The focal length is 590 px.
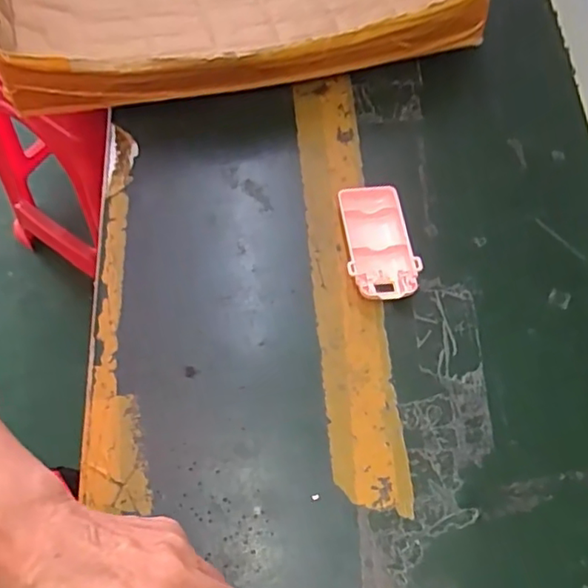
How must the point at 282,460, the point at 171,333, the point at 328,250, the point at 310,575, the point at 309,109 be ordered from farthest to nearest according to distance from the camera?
the point at 309,109 > the point at 328,250 > the point at 171,333 > the point at 282,460 > the point at 310,575

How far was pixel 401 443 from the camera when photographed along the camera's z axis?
0.377 m

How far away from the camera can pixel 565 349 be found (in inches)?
16.56

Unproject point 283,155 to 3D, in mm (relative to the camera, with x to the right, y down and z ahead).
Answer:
(-9, -105, 496)

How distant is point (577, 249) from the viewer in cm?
46.3

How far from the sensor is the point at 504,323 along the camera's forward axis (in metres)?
0.429

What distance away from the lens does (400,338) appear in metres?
0.418

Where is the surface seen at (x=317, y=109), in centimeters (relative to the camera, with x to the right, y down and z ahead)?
(1.9, -14.6, 52.2)

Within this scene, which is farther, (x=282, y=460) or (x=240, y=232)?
(x=240, y=232)

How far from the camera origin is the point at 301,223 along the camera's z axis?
463 millimetres

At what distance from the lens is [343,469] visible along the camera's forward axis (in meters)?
0.365

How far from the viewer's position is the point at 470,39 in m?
0.540

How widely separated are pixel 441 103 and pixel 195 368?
12.24 inches

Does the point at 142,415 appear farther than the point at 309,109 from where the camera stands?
No

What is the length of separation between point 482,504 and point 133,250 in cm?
30.0

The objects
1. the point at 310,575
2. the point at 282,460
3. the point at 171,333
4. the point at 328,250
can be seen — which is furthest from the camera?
the point at 328,250

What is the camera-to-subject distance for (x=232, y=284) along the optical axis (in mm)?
427

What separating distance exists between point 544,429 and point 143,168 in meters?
0.354

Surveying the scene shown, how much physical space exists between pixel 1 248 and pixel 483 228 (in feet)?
3.393

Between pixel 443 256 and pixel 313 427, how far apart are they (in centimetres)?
16.8

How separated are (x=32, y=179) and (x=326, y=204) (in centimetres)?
95.4

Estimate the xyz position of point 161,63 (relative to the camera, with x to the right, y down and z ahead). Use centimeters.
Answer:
(-9.6, -16.0, 46.0)
